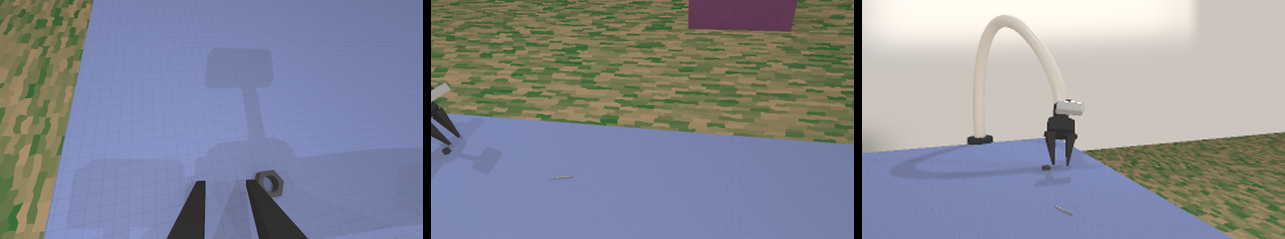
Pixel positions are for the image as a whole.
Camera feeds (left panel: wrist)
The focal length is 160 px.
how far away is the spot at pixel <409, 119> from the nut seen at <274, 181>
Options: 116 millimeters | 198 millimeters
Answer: 198 millimeters
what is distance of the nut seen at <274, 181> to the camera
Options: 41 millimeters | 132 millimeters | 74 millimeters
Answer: 132 millimeters
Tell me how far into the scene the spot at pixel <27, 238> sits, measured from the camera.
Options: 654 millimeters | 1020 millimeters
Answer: 654 millimeters
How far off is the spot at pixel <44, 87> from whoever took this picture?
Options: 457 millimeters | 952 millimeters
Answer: 952 millimeters
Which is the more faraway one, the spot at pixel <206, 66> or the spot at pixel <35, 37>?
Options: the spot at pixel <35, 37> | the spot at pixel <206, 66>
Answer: the spot at pixel <35, 37>
